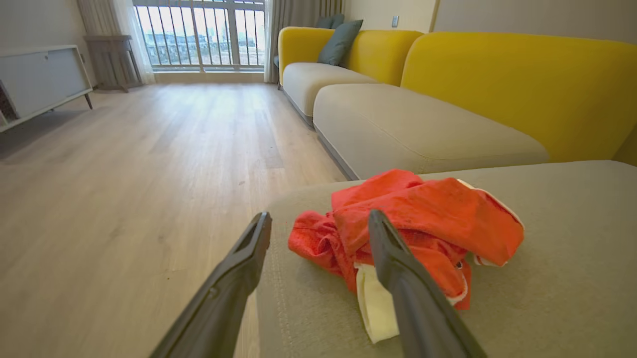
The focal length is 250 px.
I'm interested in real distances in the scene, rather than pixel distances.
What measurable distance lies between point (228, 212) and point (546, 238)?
3.083 feet

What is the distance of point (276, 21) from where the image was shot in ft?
10.81

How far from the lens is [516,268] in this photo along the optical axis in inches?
12.20

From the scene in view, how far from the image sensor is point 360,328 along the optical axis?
242mm

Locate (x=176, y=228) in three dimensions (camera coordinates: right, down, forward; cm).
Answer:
(-50.9, 18.1, 88.6)

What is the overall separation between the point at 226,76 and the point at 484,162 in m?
3.55

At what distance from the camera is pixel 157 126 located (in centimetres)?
181.1

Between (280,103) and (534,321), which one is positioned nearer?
(534,321)

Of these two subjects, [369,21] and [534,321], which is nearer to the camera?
[534,321]

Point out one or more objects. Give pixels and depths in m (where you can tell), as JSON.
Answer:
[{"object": "teal pillow", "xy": [341, 40], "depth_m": 2.368}, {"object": "white cabinet", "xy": [40, 75]}, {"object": "railed window", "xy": [198, 34]}]

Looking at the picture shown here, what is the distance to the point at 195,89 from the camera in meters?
3.01

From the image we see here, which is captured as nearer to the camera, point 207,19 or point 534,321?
point 534,321

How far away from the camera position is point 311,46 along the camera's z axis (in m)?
2.65

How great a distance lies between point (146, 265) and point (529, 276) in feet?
3.00

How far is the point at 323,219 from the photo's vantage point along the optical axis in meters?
0.30

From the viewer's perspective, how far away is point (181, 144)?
5.049ft

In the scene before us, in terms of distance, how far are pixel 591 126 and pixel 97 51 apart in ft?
13.32

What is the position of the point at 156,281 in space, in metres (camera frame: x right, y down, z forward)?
(-0.462, 0.295, 0.697)
